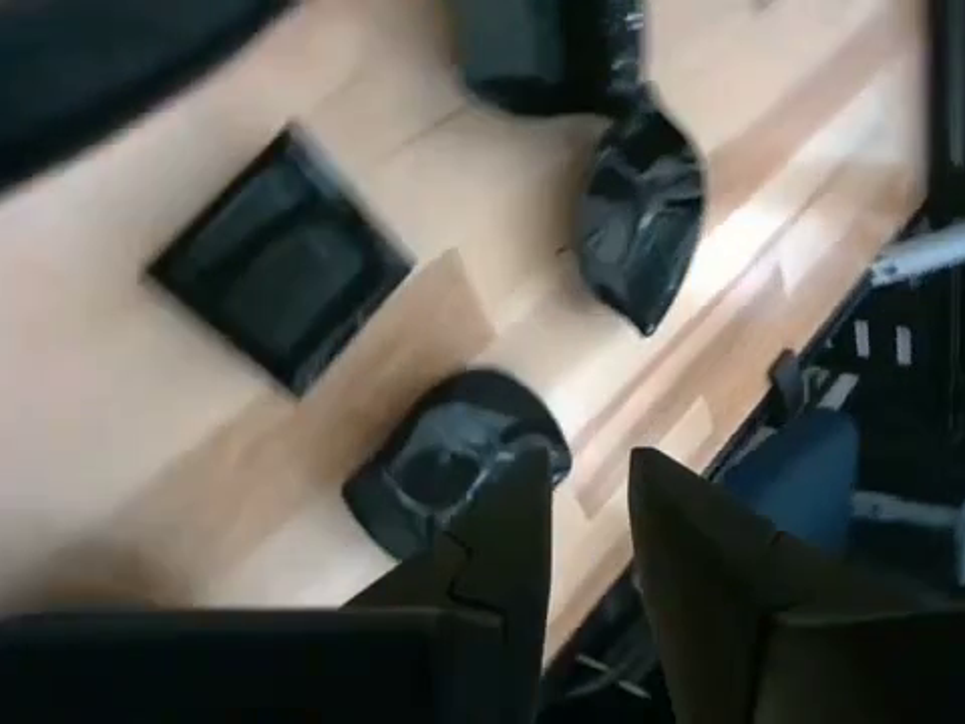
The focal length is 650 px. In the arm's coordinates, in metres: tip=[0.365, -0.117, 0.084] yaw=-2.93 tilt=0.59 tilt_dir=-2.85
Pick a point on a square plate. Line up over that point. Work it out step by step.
Square plate: pixel (280, 262)
Where the gripper would land: (334, 324)
Gap right in the image ≈ -0.016 m
Gap up in the image ≈ 0.023 m
Image right, in the arm's axes = (cos(yaw), sin(yaw)) = (cos(-2.93), sin(-2.93)) = (-0.978, -0.210)
Image up, in the arm's axes = (-sin(yaw), cos(yaw)) = (0.210, -0.978)
Move = gap right · image right + gap up · image up = -0.016 · (-0.978, -0.210) + 0.023 · (0.210, -0.978) = (0.020, -0.019) m
New position = tip + move = (0.365, -0.117) + (0.020, -0.019) = (0.385, -0.136) m
Length of the move = √(0.020² + (-0.019)²) = 0.028 m
Lined up before moving (within 0.02 m)? 0.028 ≥ 0.02, so no
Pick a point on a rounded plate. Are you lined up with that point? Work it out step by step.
Rounded plate: pixel (453, 453)
Where the gripper would land: (334, 324)
Gap right in the image ≈ 0.037 m
Gap up in the image ≈ -0.054 m
Image right, in the arm's axes = (cos(yaw), sin(yaw)) = (cos(-2.93), sin(-2.93)) = (-0.978, -0.210)
Image up, in the arm's axes = (-sin(yaw), cos(yaw)) = (0.210, -0.978)
Move = gap right · image right + gap up · image up = 0.037 · (-0.978, -0.210) + (-0.054) · (0.210, -0.978) = (-0.048, 0.045) m
New position = tip + move = (0.365, -0.117) + (-0.048, 0.045) = (0.317, -0.072) m
Length of the move = √((-0.048)² + 0.045²) = 0.066 m
Lined up (within 0.02 m)? 0.066 ≥ 0.02, so no
